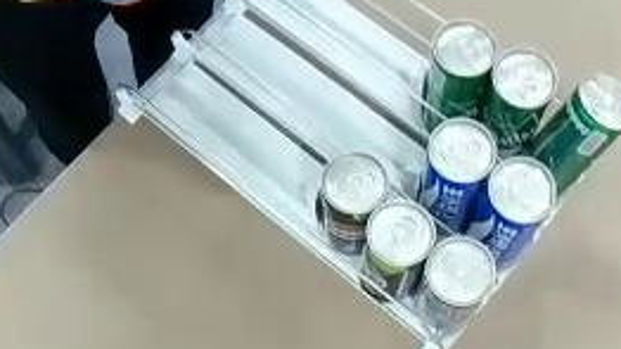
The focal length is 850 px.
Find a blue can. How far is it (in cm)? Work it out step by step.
Position in the image: (463, 148)
Opposite edges: (426, 159), (480, 185)
Apparent size = √((480 - 426)² + (185 - 159)²) = 60 px
True size ≈ 4.4 cm
Depth = focal length · true size / apparent size = 850 · 4.4 / 60 = 62.3 cm
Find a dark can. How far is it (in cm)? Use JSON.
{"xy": [593, 119], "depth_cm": 60.3}
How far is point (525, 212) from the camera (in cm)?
59.2
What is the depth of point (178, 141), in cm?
80.7
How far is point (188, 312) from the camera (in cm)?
74.5
